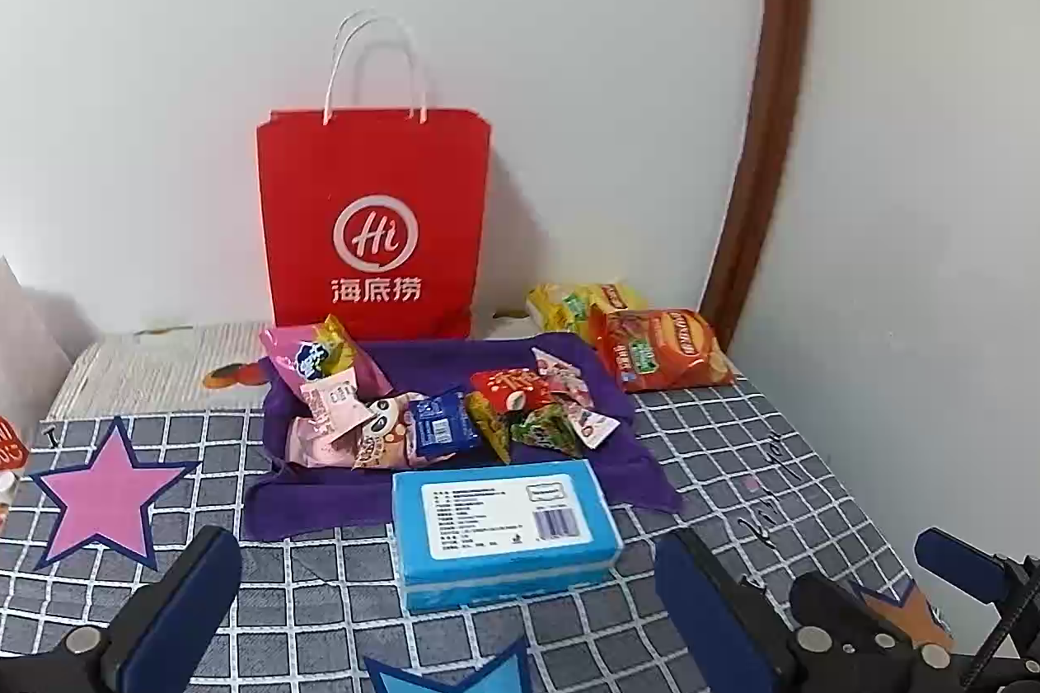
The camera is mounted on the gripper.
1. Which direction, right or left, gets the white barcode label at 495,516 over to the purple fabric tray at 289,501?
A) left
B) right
A
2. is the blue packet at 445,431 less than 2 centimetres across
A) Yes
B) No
B
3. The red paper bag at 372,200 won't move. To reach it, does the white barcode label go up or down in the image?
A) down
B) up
B
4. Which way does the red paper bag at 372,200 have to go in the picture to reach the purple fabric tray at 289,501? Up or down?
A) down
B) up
A
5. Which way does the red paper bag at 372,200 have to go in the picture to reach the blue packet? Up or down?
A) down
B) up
A
